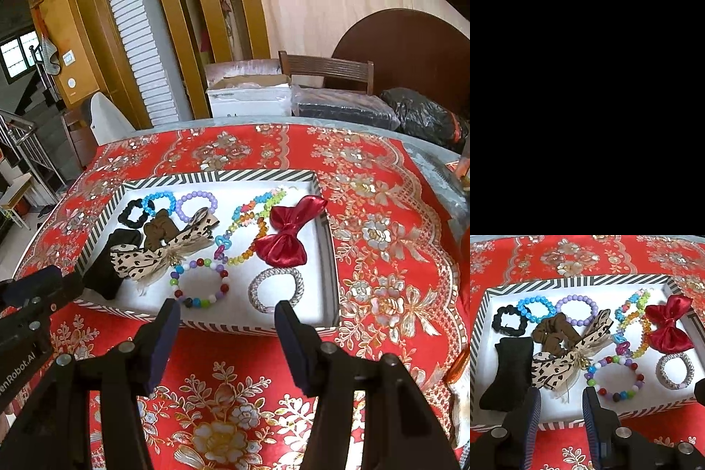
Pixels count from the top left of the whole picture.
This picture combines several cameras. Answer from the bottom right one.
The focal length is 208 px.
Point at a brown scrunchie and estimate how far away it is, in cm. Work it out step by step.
Pixel: (554, 333)
Edge pixels: (542, 346), (570, 324)
Apparent span = √((570 - 542)² + (346 - 324)²) = 36 px
Physical span ≈ 4.9 cm
Depth = focal length × physical span / apparent span = 208 × 4.9 / 36 = 28.3 cm
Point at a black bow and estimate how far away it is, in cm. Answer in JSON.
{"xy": [508, 373], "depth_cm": 23.1}
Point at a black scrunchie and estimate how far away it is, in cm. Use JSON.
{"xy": [508, 324], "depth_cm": 32.3}
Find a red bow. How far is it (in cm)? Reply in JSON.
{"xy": [669, 327], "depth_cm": 27.9}
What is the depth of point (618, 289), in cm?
35.3
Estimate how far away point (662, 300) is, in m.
0.34
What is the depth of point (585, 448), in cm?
21.0
